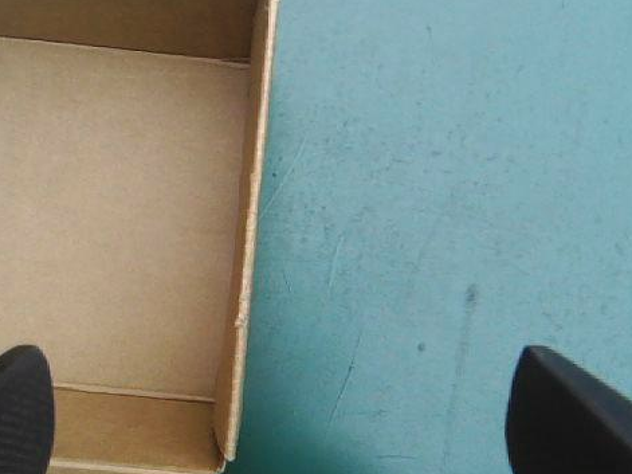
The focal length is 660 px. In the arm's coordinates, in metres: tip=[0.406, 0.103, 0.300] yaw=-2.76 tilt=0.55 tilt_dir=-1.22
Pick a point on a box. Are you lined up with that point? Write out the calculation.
Box: pixel (55, 91)
Going straight down, the gripper lands at: (264, 361)
Error right in the picture ≈ -0.113 m
Error up in the picture ≈ 0.138 m
Picture right, in the arm's axes = (cos(yaw), sin(yaw)) = (cos(-2.76), sin(-2.76)) = (-0.928, -0.372)
Picture up, in the arm's axes = (-sin(yaw), cos(yaw)) = (0.372, -0.928)
Move = error right × picture right + error up × picture up = -0.113 × (-0.928, -0.372) + 0.138 × (0.372, -0.928) = (0.156, -0.086) m
New position = tip + move = (0.406, 0.103) + (0.156, -0.086) = (0.562, 0.017) m
Distance to move = √(0.156² + (-0.086)²) = 0.178 m
Lined up (within 0.02 m)? 0.178 ≥ 0.02, so no
